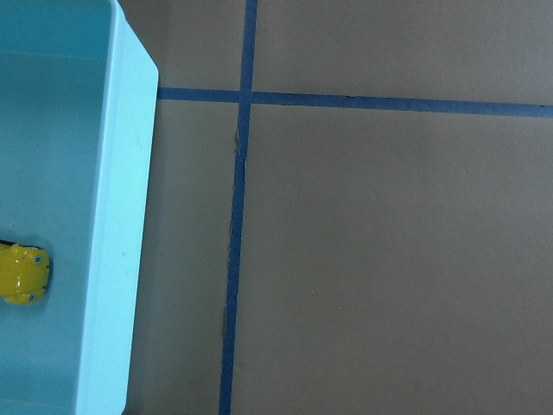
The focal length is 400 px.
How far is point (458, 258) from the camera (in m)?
0.336
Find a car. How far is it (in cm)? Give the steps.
Location: (22, 275)
Edges: (25, 245), (25, 304)
Span in the image = 304 - 245 = 59 px
Actual span ≈ 4.9 cm
Distance = focal length * actual span / span in the image = 400 * 4.9 / 59 = 33.2 cm
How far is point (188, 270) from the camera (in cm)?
34.5
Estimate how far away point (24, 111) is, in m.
0.351
